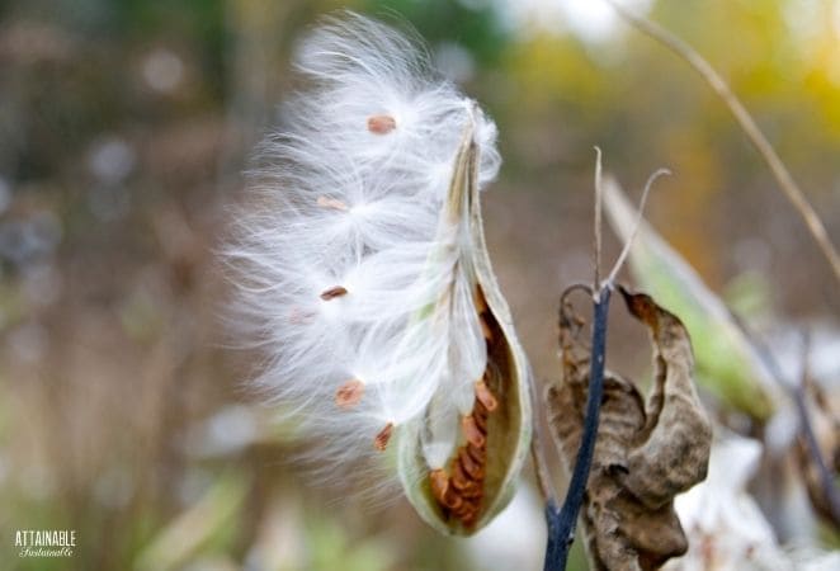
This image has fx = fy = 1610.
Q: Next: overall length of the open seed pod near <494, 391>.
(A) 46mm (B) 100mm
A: B
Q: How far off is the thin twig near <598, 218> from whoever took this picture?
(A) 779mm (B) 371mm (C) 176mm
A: B
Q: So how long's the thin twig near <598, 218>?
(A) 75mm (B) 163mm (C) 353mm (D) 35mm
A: D
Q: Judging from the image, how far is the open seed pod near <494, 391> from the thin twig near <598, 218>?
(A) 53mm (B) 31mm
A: A
